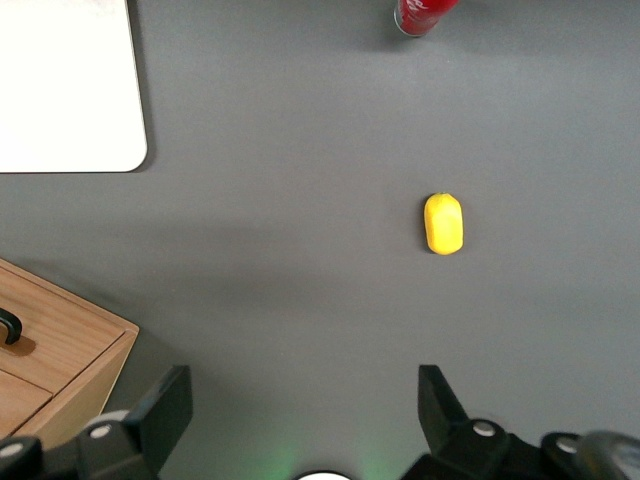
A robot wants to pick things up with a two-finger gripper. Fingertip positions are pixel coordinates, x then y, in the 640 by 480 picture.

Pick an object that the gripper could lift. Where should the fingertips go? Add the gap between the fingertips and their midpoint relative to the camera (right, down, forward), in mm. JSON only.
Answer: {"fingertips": [[422, 246], [459, 197]], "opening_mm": 81, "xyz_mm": [155, -24, 514]}

